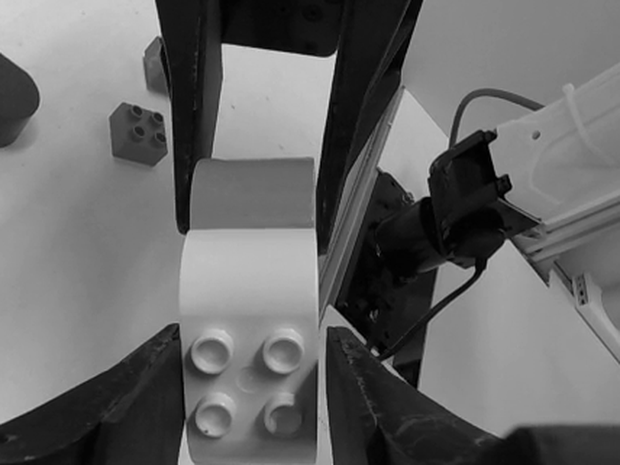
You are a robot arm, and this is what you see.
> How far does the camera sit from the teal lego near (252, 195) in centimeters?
14.6
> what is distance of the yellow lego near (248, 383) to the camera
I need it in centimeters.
13.5
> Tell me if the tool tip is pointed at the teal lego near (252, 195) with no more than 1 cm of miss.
no
